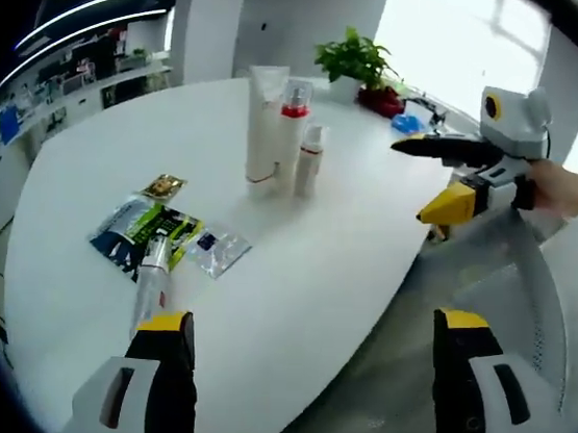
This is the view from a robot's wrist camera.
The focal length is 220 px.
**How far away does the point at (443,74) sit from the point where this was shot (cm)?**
138.4cm

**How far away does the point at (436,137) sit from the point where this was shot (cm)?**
18.8cm

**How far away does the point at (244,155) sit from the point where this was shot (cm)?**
41.3cm

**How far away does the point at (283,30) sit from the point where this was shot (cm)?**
210.4cm

